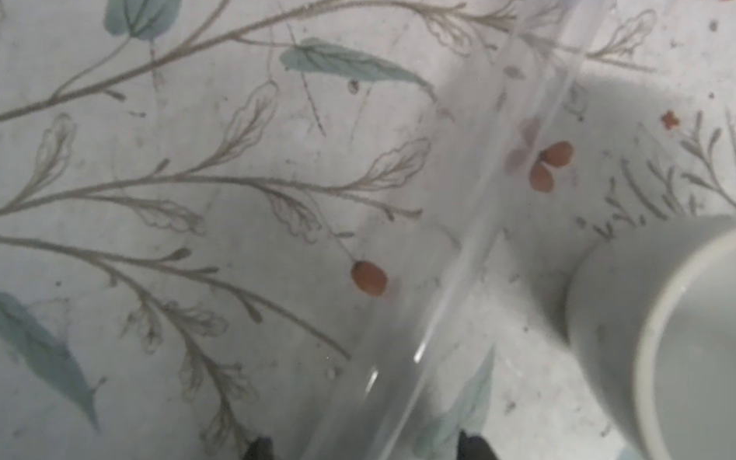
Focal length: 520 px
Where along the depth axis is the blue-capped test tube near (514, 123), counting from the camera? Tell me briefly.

Somewhere near 11 cm.

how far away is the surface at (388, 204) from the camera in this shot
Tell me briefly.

Roughly 11 cm.

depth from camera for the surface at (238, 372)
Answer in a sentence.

I'd estimate 11 cm.

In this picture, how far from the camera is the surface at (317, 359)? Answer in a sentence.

The camera is 11 cm from the surface at (317, 359).

